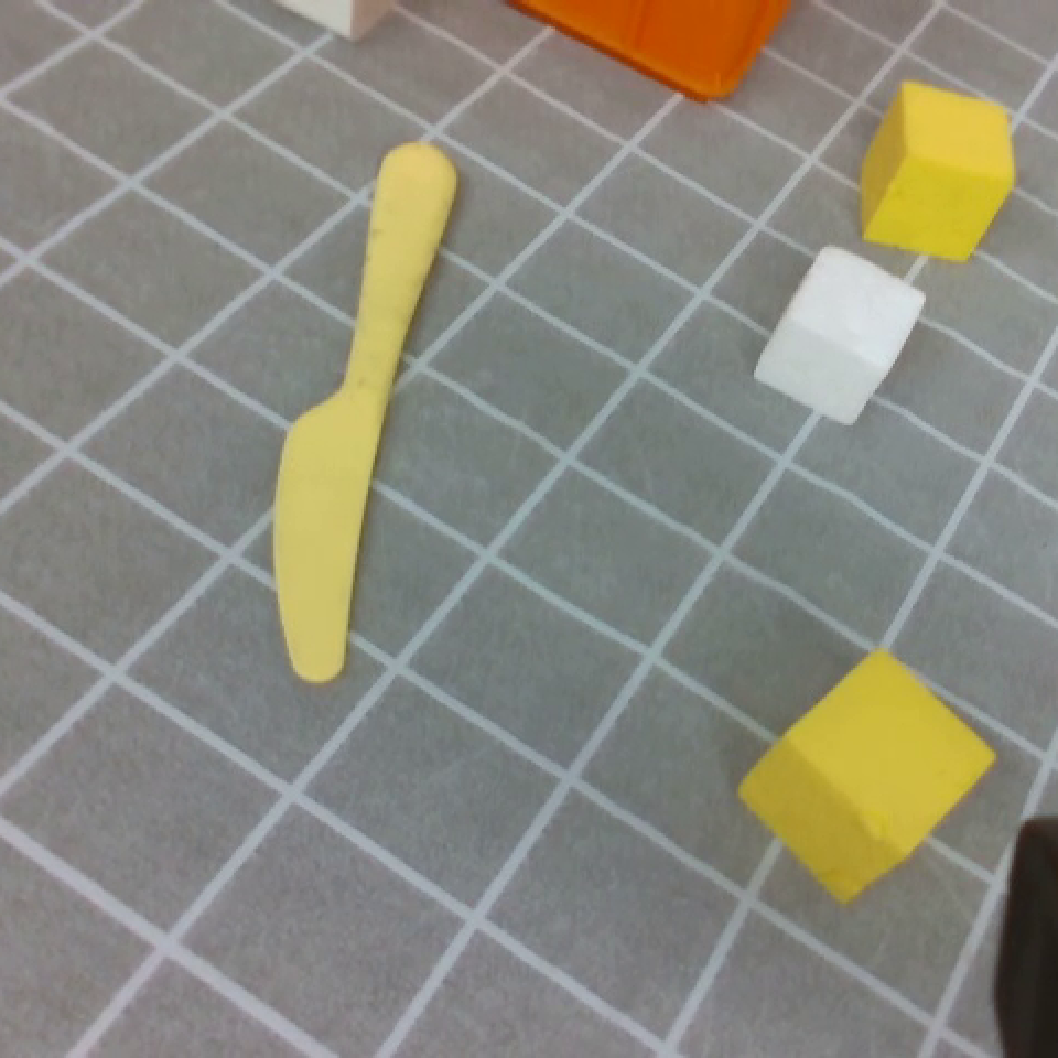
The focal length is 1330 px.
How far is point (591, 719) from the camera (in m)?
0.313
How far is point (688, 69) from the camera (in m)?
0.432
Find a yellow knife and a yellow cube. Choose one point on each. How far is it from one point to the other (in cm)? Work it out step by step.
Yellow knife: at (331, 441), depth ≈ 33.5 cm
Yellow cube: at (860, 781), depth ≈ 28.0 cm
Gap in the image plane ≈ 14.3 cm
Depth gap = 33.5 − 28.0 = 5.5 cm
Straight-line distance = √(gap in the image plane² + depth gap²) = √(14.3² + 5.5²) = 15.3 cm
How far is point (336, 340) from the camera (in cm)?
35.6
